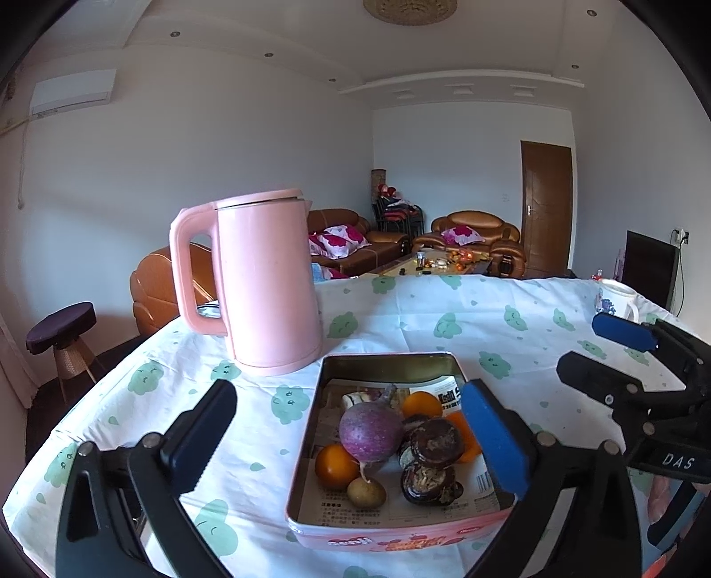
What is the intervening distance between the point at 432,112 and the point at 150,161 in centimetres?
418.4

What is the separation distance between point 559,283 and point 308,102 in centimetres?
376.1

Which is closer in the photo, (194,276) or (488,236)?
(194,276)

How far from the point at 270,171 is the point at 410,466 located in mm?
3167

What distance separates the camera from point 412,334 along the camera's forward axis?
43.1 cm

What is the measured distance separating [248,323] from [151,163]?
234.4cm

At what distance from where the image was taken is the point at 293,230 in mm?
313

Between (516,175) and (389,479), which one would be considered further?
(516,175)

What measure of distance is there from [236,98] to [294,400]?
3116 mm

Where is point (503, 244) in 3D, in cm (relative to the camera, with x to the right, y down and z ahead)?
(204.6, -78.3, 310.5)

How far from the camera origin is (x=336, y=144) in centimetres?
354.2

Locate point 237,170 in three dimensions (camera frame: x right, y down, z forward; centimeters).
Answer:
(-113.4, -136.2, 237.6)

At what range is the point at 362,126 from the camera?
395.2 centimetres

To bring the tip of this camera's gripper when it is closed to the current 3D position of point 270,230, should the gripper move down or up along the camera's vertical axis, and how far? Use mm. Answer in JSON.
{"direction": "up", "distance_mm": 119}

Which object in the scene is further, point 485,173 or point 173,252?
point 485,173

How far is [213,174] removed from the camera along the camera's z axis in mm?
2165

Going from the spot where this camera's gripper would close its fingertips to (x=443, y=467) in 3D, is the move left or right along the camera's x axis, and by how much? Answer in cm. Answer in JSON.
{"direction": "right", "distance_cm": 6.9}

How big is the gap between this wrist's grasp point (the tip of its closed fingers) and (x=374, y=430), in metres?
0.075

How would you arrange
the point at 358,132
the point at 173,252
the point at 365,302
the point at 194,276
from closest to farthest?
the point at 173,252 → the point at 365,302 → the point at 194,276 → the point at 358,132

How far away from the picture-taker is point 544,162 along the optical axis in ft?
9.686

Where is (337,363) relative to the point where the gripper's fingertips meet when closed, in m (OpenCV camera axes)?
(-0.012, 0.033, 0.175)

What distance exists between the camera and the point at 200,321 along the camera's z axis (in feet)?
1.025

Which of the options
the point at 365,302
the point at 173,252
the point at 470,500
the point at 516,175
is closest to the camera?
the point at 470,500

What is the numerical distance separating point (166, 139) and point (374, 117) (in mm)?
3761

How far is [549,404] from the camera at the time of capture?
9.45 inches

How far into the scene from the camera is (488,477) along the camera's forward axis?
17.2cm

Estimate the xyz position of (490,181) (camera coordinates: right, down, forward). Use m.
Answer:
(2.243, -1.931, 3.526)
